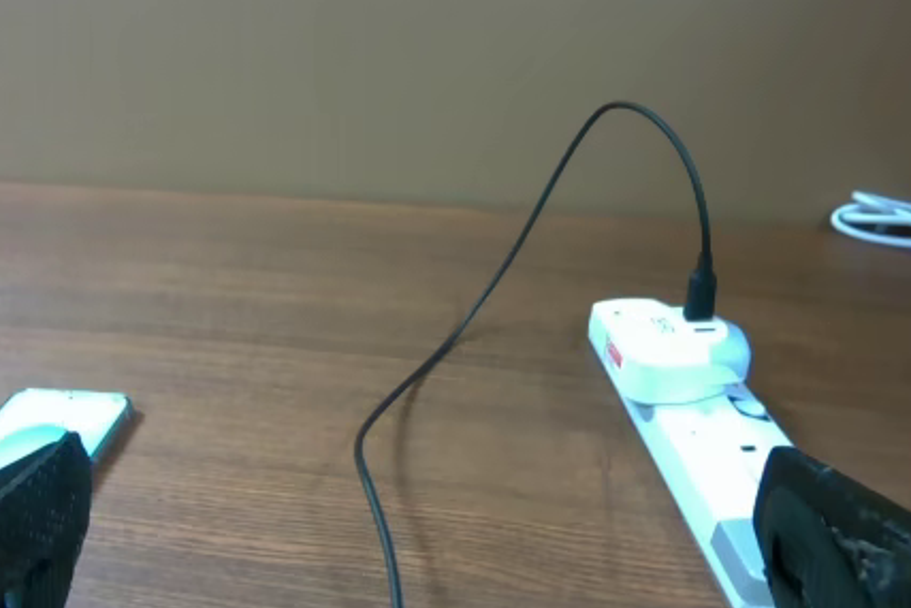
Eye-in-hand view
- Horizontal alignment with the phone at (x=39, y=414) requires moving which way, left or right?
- Left
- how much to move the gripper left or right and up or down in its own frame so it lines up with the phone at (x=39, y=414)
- 205 millimeters to the left / 172 millimeters down
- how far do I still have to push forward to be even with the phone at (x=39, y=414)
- 215 millimeters
